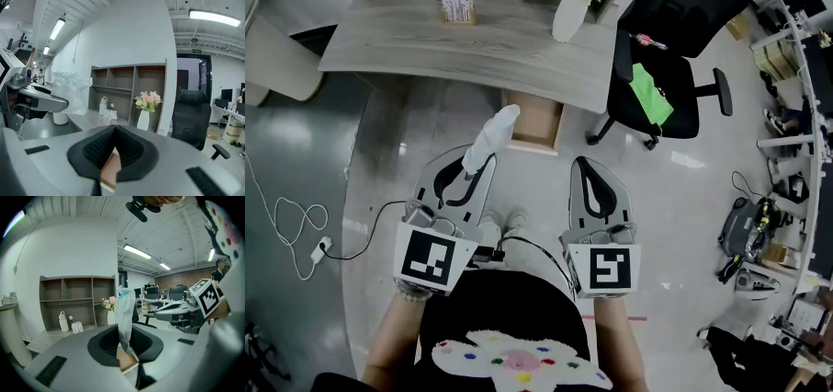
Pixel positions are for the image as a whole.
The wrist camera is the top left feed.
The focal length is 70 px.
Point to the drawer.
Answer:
(110, 170)

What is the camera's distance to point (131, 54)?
0.737 meters

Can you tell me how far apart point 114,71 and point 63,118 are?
47.38 inches

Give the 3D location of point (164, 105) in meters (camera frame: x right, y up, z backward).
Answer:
(0.372, -0.072, -0.634)

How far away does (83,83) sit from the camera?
0.154 meters

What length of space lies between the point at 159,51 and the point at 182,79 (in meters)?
3.482

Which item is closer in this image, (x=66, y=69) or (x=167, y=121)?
(x=167, y=121)

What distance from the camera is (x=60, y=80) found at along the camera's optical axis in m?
0.126

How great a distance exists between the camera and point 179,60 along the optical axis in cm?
276.1

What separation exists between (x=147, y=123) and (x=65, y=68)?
2538 millimetres

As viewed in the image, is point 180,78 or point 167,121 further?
point 180,78

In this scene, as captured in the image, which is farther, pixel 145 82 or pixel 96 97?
pixel 96 97

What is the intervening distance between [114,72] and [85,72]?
0.679 m

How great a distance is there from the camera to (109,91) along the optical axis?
0.927 metres

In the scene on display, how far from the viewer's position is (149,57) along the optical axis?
65.1 centimetres

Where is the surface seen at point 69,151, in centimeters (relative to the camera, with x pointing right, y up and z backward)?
(-3.6, -4.0, -4.0)

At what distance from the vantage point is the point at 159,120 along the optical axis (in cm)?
55.0

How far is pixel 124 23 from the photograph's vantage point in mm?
726
